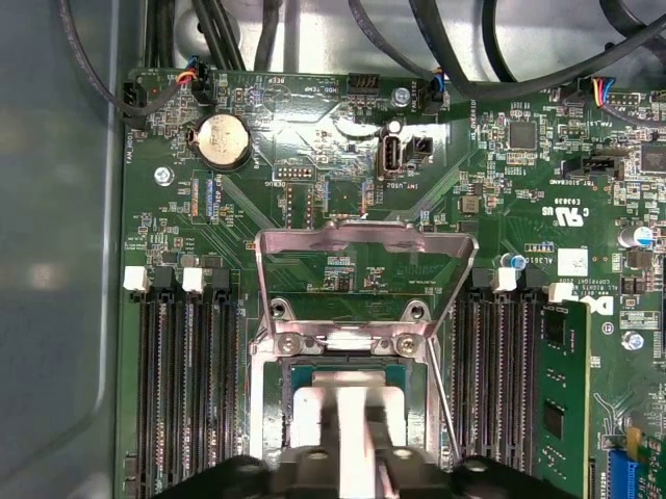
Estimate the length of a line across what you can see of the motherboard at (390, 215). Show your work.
Actual span ≈ 13.7 cm
Endpoints: (390, 78), (390, 428)
Apparent span = 428 − 78 = 350 px
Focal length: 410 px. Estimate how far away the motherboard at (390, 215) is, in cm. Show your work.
Depth = focal length × actual span ÷ apparent span = 410 × 13.7 ÷ 350 = 16.0 cm
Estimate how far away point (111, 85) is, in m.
0.155
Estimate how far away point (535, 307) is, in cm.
16.3
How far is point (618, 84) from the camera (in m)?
0.186
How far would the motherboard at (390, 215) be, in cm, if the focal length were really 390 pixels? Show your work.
Depth = focal length × actual span ÷ apparent span = 390 × 13.7 ÷ 350 = 15.3 cm
